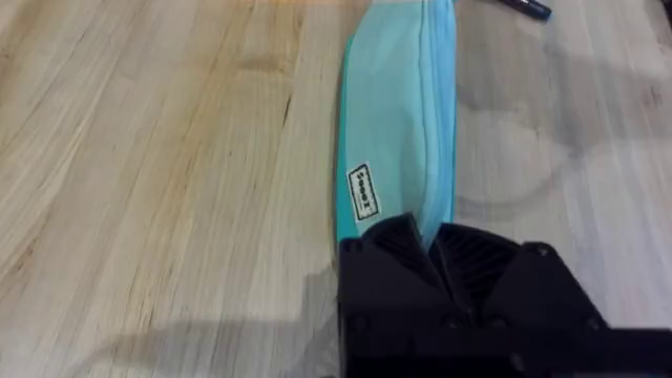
Prompt: Can you tell how far the spot at pixel [584, 20] is from the camera? [cm] Round it. Number only.
Response: 39

Prompt: i need the depth for the spot at pixel [426, 263]
[cm] Round it. Number only.
Response: 15

Prompt: From where this photo was taken, how far away is the spot at pixel [627, 18]? [cm] Round it. Number only.
Response: 40

Prompt: How far are the spot at pixel [584, 20] and the spot at pixel [387, 264] from each other? [cm] Round it. Number only.
Response: 39

Prompt: The spot at pixel [387, 264] — depth? [cm] Round it. Number only.
Response: 15

Prompt: Can you tell how far the spot at pixel [81, 279] is from the camera? [cm] Round it. Number only.
Response: 24

Prompt: Looking at this photo, what's the depth of the spot at pixel [240, 104]? [cm] Round it. Number only.
Response: 30

